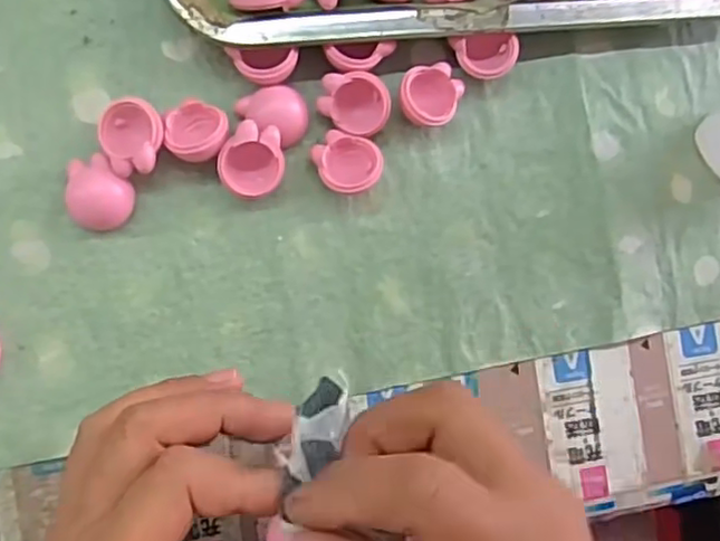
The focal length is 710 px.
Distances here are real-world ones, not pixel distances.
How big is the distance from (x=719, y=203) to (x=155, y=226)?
0.29 meters

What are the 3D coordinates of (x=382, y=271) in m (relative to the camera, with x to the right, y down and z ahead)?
(0.011, 0.000, 0.345)

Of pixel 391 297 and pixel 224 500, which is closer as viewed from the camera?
pixel 224 500

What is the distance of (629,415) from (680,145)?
0.463 feet

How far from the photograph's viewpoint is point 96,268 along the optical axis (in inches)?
12.78

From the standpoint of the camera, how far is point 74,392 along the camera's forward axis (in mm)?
322

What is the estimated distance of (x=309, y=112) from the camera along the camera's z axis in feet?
1.11

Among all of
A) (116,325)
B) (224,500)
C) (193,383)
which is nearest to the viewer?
(224,500)

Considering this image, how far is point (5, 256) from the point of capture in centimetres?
31.8

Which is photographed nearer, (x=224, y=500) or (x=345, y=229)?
(x=224, y=500)

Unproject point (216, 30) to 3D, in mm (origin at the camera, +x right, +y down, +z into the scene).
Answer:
(-64, -106, 313)

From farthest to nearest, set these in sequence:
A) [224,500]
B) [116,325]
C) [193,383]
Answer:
1. [116,325]
2. [193,383]
3. [224,500]

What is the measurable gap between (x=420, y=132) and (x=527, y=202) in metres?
0.06

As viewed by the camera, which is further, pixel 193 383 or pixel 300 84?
pixel 300 84

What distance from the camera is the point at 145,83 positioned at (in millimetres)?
330

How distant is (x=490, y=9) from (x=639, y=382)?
0.20 m

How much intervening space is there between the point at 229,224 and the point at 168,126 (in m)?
0.05

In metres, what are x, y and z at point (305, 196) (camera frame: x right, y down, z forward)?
(-0.026, -0.036, 0.340)

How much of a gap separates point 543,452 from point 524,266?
9.3cm

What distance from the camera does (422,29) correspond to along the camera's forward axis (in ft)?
1.08

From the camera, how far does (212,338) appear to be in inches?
13.07

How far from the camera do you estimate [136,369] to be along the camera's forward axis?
32.7 centimetres

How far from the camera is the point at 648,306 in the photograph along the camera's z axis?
0.36 m
